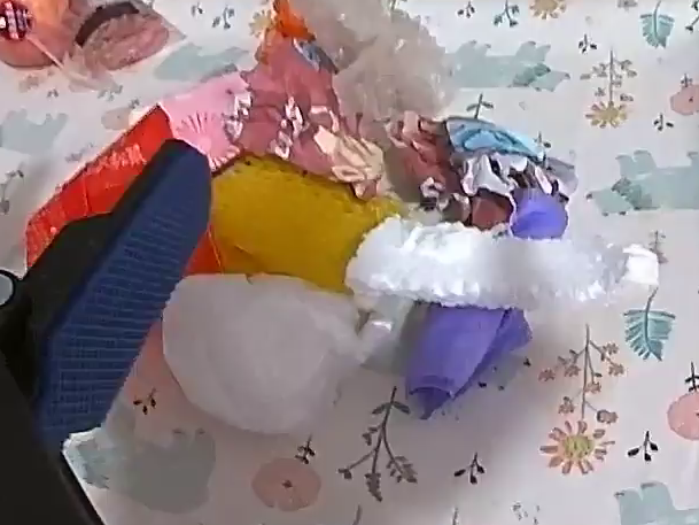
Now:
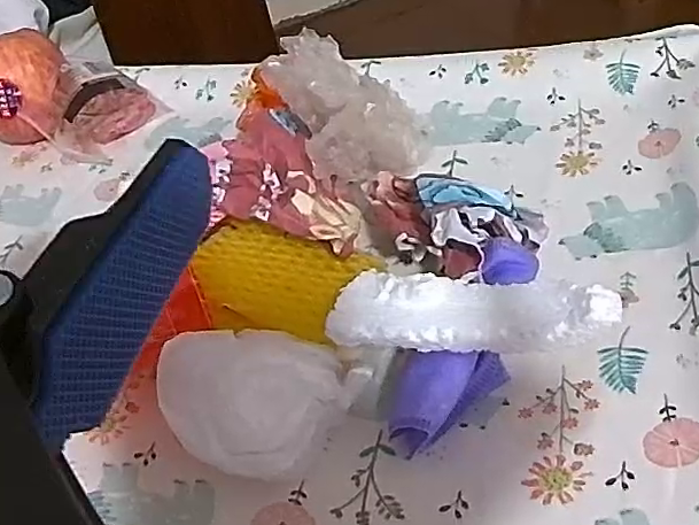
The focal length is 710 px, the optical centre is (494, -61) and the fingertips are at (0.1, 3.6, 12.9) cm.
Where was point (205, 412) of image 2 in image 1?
[211, 360]
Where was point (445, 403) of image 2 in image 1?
[469, 362]
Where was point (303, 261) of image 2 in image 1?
[322, 203]
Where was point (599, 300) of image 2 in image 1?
[638, 260]
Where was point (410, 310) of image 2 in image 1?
[435, 261]
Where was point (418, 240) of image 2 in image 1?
[444, 186]
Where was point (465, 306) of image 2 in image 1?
[493, 259]
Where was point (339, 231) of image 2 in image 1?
[362, 173]
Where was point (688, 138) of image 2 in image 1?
out of view
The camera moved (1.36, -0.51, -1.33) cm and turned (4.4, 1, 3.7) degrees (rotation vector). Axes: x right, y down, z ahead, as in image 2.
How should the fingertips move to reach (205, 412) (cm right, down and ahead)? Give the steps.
In image 1: (211, 360)
Lens distortion: too large to triangulate
Depth by eye ~ 19.3 cm
Right of the camera ~ -10.2 cm
Down from the camera ~ 16.6 cm
From the fingertips = (right, down, depth) - fingertips = (-10.2, 16.6, 19.3) - (0.1, 3.6, 12.9) = (-10.3, 13.0, 6.4) cm
Between the fingers? no
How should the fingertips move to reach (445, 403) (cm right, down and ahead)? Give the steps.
In image 1: (469, 362)
Lens distortion: too large to triangulate
Depth by eye ~ 19.7 cm
Right of the camera ~ -1.6 cm
Down from the camera ~ 15.3 cm
From the fingertips = (right, down, depth) - fingertips = (-1.6, 15.3, 19.7) - (0.1, 3.6, 12.9) = (-1.7, 11.7, 6.8) cm
Between the fingers? no
